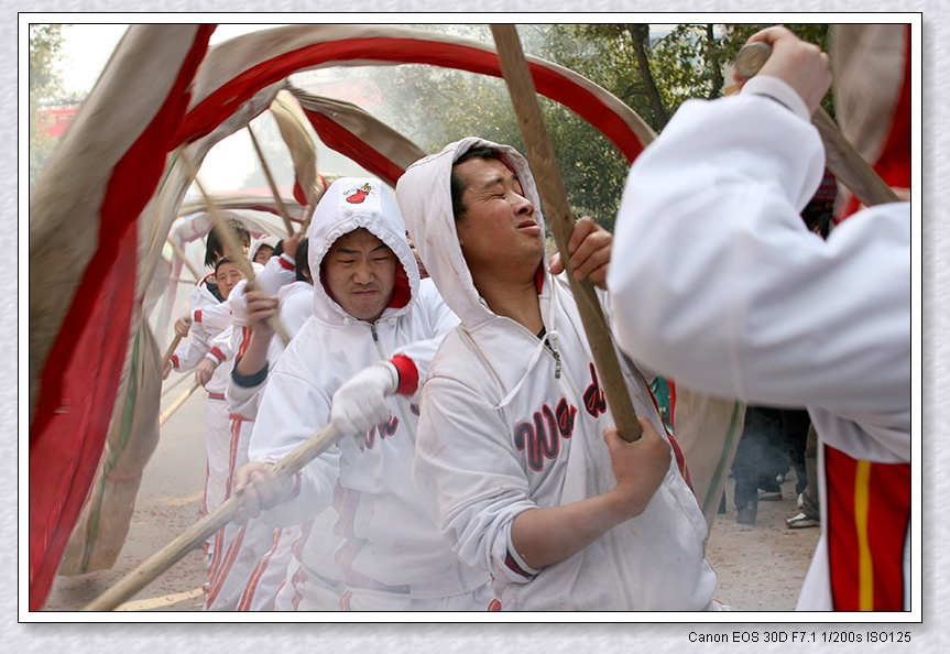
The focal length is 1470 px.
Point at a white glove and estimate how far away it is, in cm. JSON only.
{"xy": [364, 399], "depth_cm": 302.5}
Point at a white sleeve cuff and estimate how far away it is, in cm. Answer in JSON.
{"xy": [777, 94], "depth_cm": 176.8}
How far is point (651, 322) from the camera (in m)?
1.647
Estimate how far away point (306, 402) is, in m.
3.180
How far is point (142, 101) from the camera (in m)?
2.655
